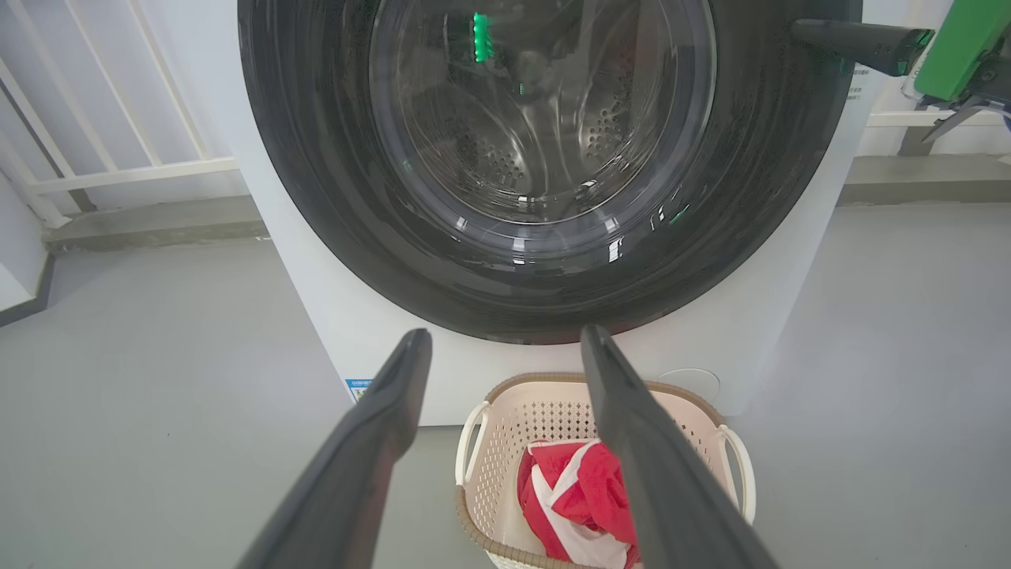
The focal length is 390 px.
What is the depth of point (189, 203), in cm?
130.9
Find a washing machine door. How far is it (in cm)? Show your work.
Position in the image: (315, 159)
Opposite edges: (277, 172), (814, 172)
Size in the image = 814 − 277 = 537 px
Real size ≈ 45.7 cm
Distance from the camera = focal length × real size ÷ size in the image = 390 × 45.7 ÷ 537 = 33.2 cm
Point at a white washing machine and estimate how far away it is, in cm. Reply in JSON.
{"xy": [372, 315], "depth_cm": 47.3}
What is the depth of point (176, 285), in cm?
106.6
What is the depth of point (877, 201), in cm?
112.7
